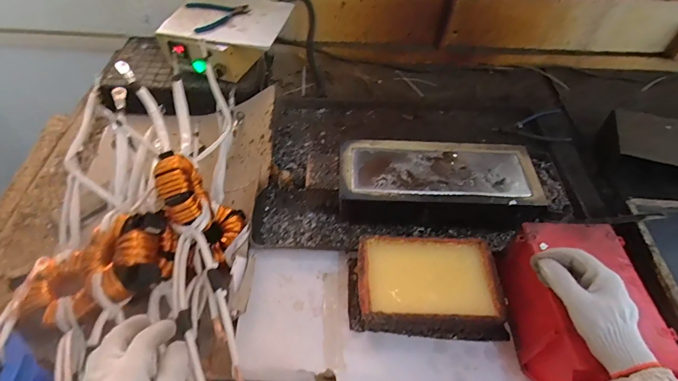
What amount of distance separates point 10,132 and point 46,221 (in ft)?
2.348

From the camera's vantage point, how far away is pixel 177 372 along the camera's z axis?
1.248ft

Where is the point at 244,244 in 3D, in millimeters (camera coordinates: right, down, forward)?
(-151, 86, 621)

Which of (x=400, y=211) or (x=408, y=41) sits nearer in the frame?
(x=400, y=211)

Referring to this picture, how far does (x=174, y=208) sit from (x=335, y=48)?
69.9 cm

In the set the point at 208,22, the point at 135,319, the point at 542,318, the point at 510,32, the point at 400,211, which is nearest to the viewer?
the point at 135,319

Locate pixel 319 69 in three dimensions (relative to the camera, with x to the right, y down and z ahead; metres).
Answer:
(-0.052, -0.324, 1.038)

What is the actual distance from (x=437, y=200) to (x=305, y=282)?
0.827 ft

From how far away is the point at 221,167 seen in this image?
710 mm

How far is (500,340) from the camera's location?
0.565 metres

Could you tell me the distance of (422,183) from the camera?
65.9cm

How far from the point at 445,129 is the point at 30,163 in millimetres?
886

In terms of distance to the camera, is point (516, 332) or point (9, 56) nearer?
point (516, 332)

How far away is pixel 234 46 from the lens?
84.3 cm

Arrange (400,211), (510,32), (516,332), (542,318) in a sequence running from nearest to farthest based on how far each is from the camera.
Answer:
(542,318) < (516,332) < (400,211) < (510,32)

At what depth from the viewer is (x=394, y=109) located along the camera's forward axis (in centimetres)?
90.2

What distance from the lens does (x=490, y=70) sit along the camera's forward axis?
1.052 m

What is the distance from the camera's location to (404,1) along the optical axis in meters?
0.987

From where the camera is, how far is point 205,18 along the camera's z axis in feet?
2.939

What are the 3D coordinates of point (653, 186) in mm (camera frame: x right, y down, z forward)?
(680, -8, 839)

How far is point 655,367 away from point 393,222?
40.6cm

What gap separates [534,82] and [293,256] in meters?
0.827

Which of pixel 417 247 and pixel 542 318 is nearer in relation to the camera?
pixel 542 318
